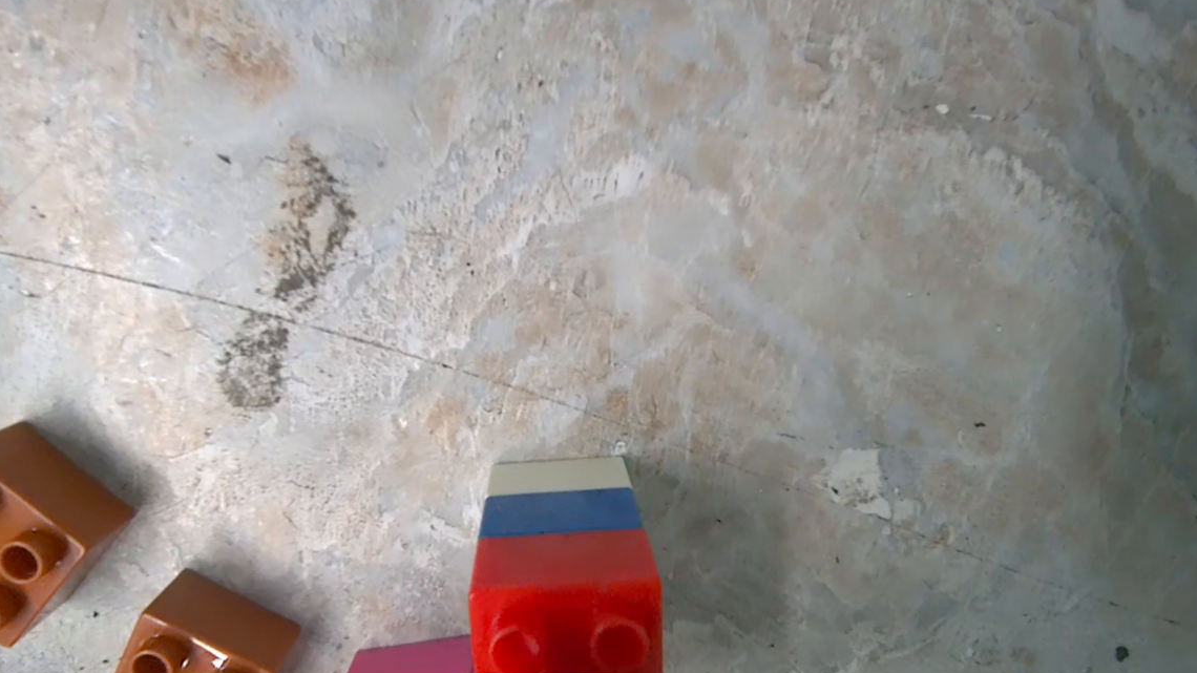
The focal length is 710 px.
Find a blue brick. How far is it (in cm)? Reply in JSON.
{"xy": [546, 510], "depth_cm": 14.4}
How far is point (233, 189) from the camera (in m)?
0.15
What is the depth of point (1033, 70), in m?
0.15
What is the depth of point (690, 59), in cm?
14.4
